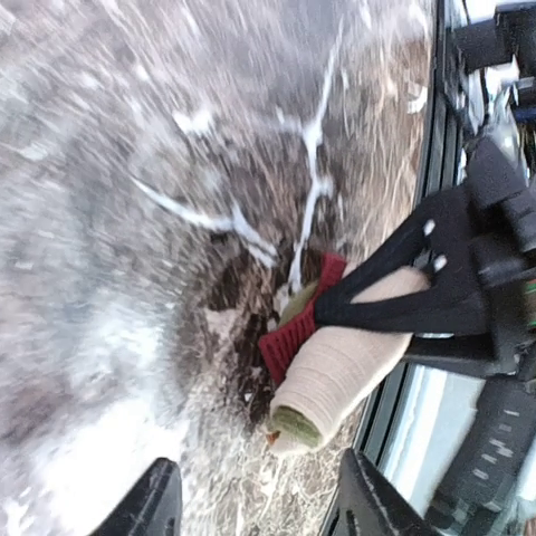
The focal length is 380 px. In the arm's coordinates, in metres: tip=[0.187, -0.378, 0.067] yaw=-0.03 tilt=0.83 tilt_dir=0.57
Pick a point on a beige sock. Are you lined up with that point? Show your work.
Beige sock: pixel (340, 365)
Going straight down, the gripper lands at: (159, 414)
Gap right in the image ≈ 0.061 m
Gap up in the image ≈ 0.014 m
Image right, in the arm's axes = (cos(yaw), sin(yaw)) = (cos(-0.03), sin(-0.03)) = (1.000, -0.030)
Image up, in the arm's axes = (-sin(yaw), cos(yaw)) = (0.030, 1.000)
Move = gap right × image right + gap up × image up = 0.061 × (1.000, -0.030) + 0.014 × (0.030, 1.000) = (0.061, 0.012) m
New position = tip + move = (0.187, -0.378) + (0.061, 0.012) = (0.248, -0.366) m
Length of the move = √(0.061² + 0.012²) = 0.062 m
Lined up (within 0.02 m)? 0.062 ≥ 0.02, so no
